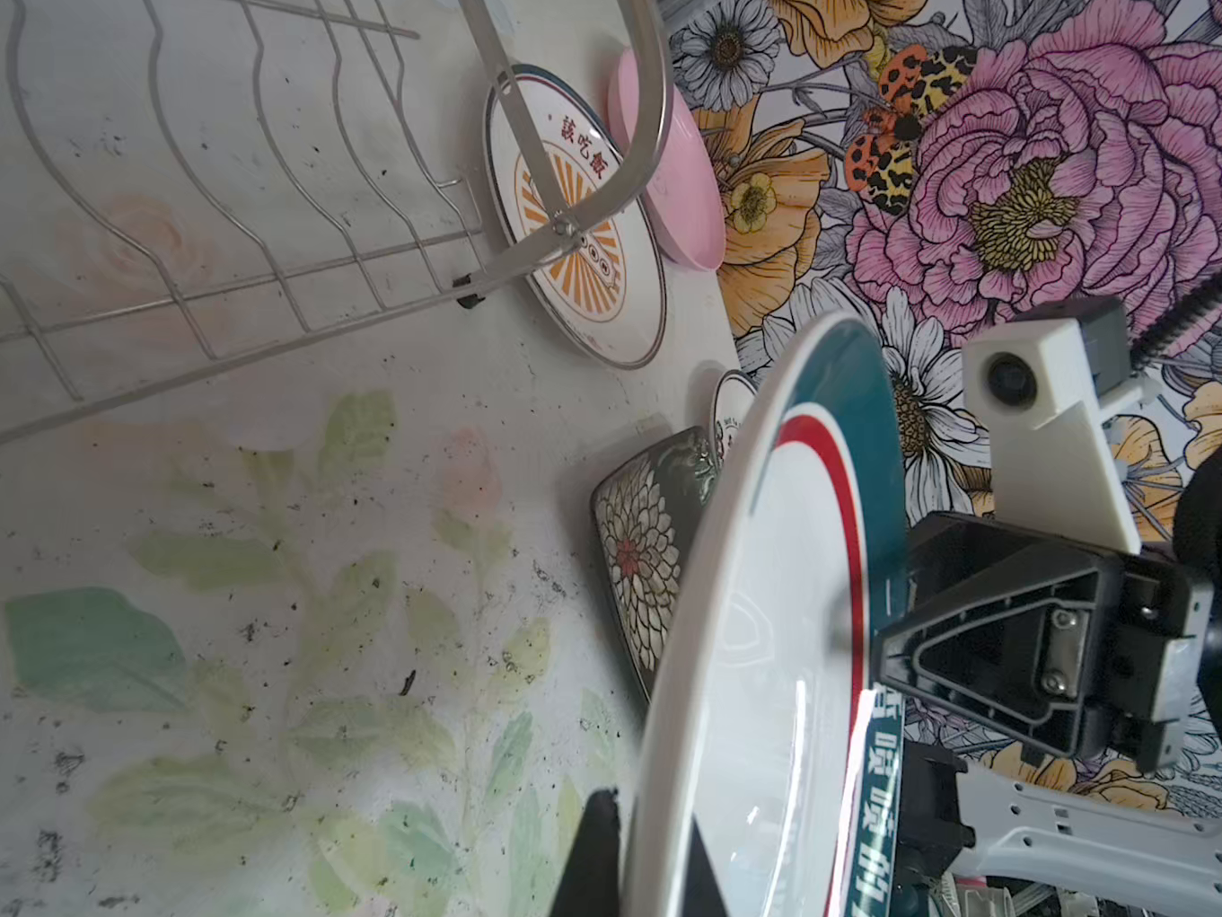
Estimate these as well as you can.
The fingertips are 17.5 cm off the tabletop.
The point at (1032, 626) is 23.0 cm above the tabletop.
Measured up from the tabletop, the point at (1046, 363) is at 25.2 cm.
